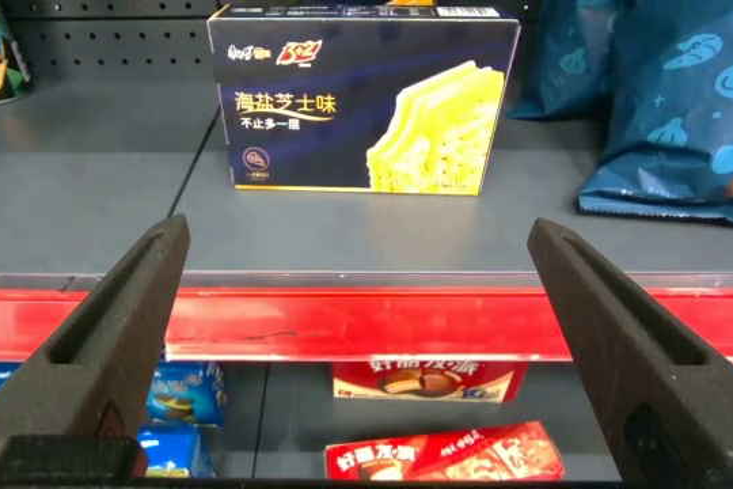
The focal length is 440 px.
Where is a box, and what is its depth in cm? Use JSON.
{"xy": [361, 86], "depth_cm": 27.6}
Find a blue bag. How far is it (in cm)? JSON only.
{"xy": [683, 158], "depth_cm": 26.7}
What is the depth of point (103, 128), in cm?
38.2
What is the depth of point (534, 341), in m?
0.250
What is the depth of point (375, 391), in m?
0.640
